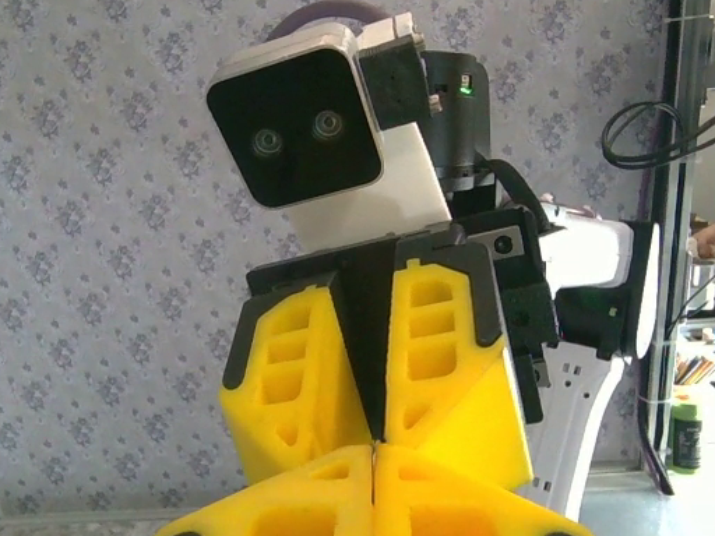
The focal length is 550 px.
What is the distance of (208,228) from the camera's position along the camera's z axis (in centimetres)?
73.7

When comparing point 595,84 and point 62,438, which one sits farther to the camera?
point 62,438

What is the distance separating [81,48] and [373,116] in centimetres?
66.6

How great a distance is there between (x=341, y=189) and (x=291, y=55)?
40 millimetres

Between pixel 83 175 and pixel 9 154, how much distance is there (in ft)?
0.33

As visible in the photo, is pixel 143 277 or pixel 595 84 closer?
pixel 595 84

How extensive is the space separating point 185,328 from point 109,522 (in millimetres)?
295

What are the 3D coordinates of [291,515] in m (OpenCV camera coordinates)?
(-0.009, 0.032, 0.071)

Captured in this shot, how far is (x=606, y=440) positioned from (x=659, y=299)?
0.770 ft

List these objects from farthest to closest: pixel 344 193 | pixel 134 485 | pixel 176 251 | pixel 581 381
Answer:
pixel 134 485 > pixel 176 251 > pixel 581 381 > pixel 344 193

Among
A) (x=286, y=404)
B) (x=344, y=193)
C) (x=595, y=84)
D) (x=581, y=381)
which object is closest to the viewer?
(x=286, y=404)

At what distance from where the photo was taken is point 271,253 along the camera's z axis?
0.74 m

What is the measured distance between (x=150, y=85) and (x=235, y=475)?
57.5 cm

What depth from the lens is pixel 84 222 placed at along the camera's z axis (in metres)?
0.74

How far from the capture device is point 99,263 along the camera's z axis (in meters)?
0.76

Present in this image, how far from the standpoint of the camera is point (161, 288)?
76.3 cm

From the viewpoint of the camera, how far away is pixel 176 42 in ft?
2.20

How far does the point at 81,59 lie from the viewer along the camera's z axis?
67.9cm

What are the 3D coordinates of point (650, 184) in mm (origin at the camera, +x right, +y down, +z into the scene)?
(370, -105, 686)

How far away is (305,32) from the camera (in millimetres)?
151

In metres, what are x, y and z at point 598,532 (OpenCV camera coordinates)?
(0.304, 0.334, 0.679)

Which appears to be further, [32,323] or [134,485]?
[134,485]

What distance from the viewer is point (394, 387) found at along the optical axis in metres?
0.11
